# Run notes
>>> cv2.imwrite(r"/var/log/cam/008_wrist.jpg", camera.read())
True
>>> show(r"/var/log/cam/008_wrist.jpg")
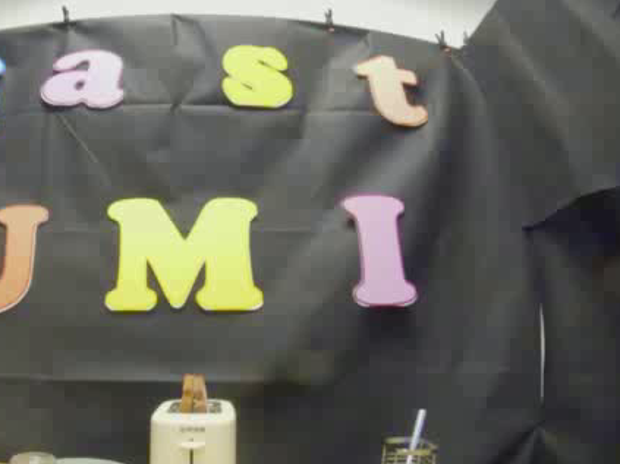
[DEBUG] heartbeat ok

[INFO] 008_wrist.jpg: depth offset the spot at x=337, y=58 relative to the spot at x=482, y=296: 185 mm
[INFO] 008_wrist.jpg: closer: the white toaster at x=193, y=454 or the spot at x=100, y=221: The white toaster at x=193, y=454
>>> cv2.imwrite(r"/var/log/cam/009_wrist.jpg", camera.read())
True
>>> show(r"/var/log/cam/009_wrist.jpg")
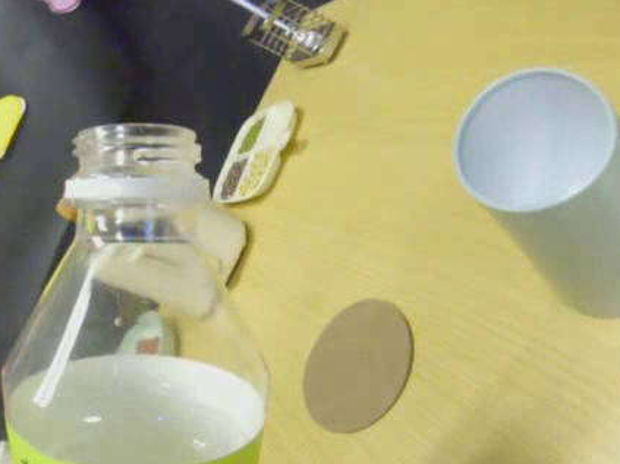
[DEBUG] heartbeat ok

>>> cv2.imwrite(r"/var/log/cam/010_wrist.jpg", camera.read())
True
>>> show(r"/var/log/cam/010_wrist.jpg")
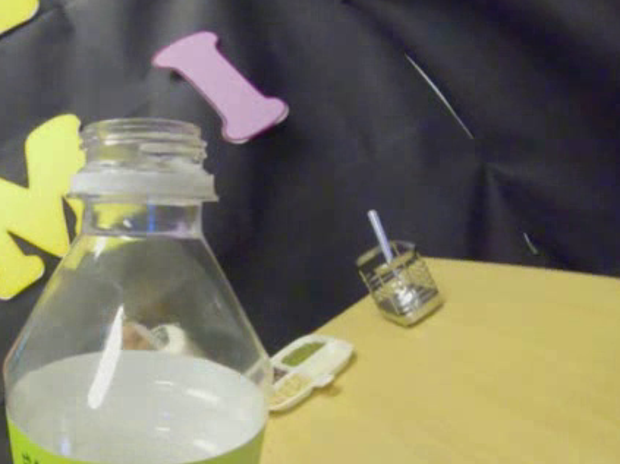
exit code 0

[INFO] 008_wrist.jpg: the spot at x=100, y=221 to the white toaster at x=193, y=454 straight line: 676 mm
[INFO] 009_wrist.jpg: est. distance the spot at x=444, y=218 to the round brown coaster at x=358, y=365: 134 mm
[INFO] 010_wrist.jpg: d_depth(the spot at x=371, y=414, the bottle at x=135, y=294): 425 mm
